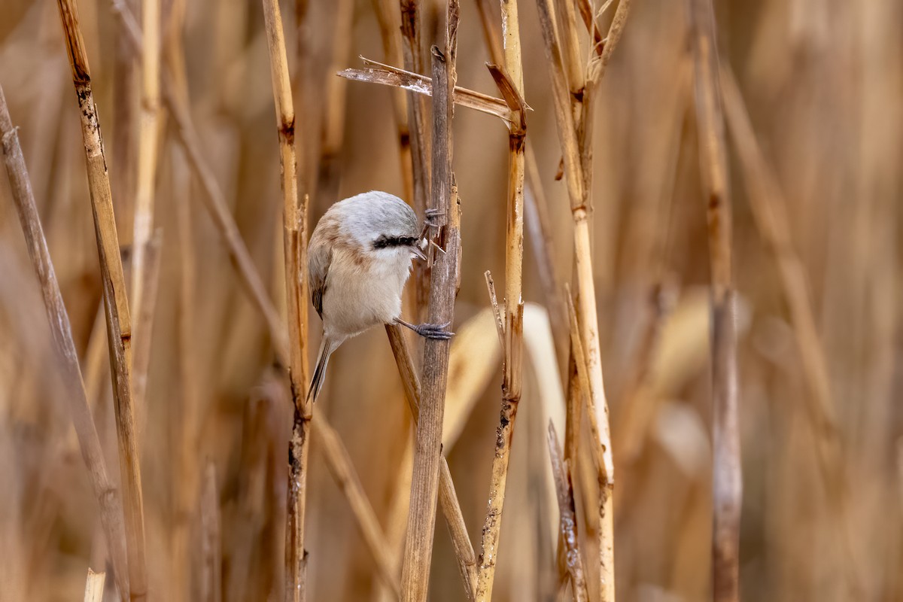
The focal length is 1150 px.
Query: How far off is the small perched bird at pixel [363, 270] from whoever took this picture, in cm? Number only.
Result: 50.3
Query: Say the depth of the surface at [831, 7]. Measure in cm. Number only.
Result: 68.5
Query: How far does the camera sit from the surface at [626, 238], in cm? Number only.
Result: 69.8
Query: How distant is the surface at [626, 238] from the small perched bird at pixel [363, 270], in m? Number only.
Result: 0.243
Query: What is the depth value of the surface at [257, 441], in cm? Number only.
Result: 61.1
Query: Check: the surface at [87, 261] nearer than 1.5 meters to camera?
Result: Yes.
